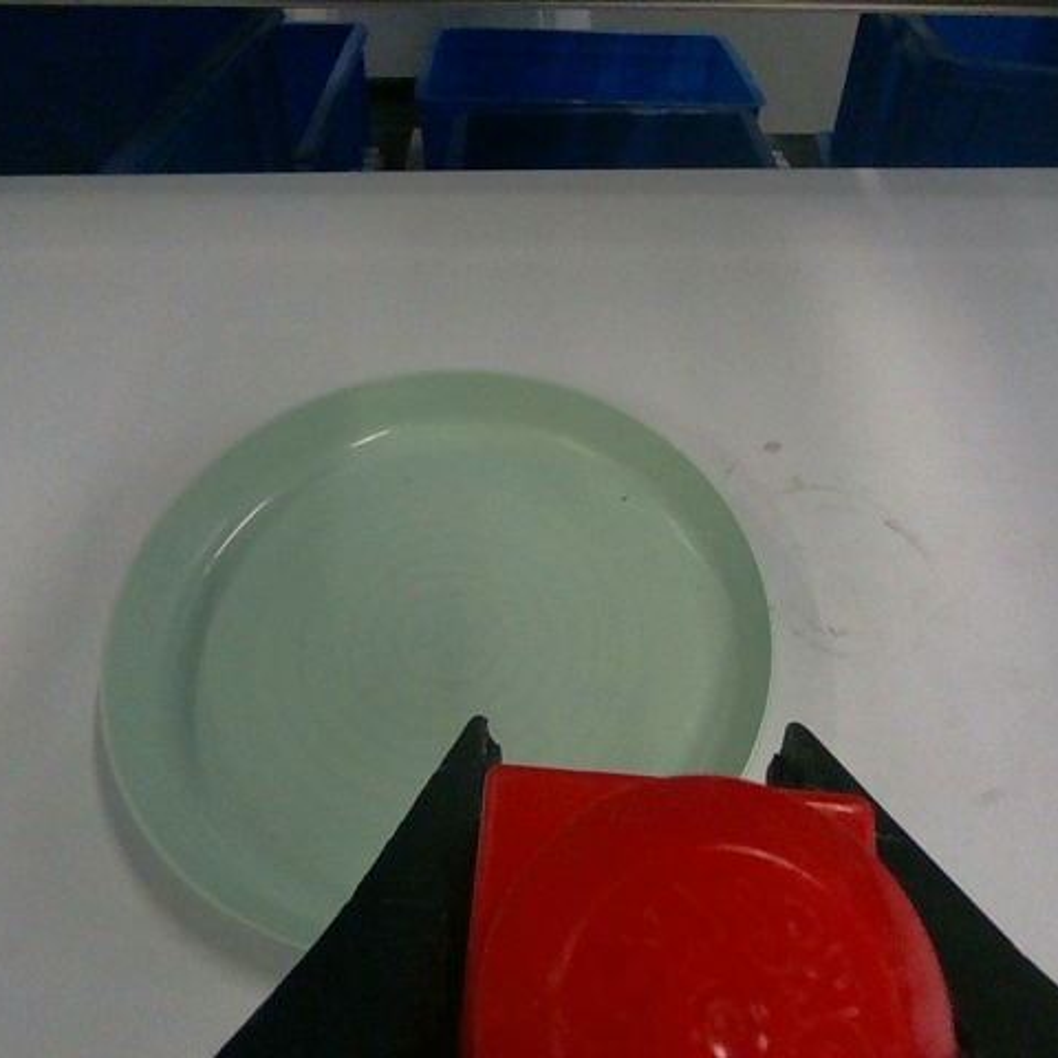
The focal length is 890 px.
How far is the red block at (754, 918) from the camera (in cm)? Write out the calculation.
Physical size ≈ 3.0 cm
Edges: (492, 918), (918, 918)
Size in the image = 918 − 492 = 426 px
Depth = focal length × physical size ÷ size in the image = 890 × 3.0 ÷ 426 = 6.3 cm
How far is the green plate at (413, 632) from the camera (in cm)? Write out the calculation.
Physical size ≈ 18.4 cm
Edges: (107, 756), (727, 506)
Size in the image = √((727 − 107)² + (756 − 506)²) = 669 px
Depth = focal length × physical size ÷ size in the image = 890 × 18.4 ÷ 669 = 24.5 cm
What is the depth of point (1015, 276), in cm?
37.8
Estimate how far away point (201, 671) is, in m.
0.25
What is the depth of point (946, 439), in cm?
31.9
